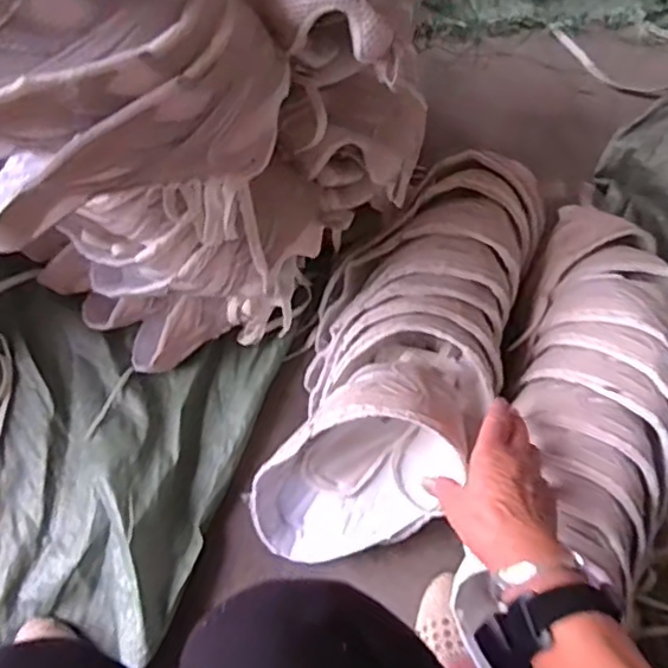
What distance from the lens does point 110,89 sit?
14.37 inches

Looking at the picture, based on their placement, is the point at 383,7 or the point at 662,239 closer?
the point at 383,7

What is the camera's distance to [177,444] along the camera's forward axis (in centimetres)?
69.6

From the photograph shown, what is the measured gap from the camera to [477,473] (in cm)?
50.2

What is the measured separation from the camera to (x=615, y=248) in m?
0.69

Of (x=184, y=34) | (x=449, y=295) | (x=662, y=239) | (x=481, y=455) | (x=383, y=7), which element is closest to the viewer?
(x=184, y=34)

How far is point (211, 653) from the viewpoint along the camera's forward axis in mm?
331

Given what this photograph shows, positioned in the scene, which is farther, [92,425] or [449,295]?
[92,425]

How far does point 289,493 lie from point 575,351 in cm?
30.8

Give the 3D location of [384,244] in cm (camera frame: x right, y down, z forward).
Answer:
(4.9, -8.7, 65.9)

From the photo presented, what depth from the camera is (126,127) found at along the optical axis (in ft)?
1.24

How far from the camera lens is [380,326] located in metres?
0.62

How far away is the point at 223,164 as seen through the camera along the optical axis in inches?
17.45

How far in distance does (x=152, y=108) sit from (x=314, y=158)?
0.583 feet

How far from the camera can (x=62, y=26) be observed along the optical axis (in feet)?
1.13

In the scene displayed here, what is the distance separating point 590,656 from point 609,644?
0.48 inches

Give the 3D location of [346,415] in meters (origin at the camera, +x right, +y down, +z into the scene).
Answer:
(0.011, 0.070, 0.580)

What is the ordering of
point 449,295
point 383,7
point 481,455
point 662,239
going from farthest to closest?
point 662,239, point 449,295, point 481,455, point 383,7

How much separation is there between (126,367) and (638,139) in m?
0.64

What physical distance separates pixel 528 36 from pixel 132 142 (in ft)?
2.13

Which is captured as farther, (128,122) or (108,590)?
(108,590)

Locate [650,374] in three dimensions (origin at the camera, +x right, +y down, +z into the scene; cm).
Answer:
(27.3, 3.5, 58.1)

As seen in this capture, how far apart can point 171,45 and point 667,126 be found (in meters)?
0.64
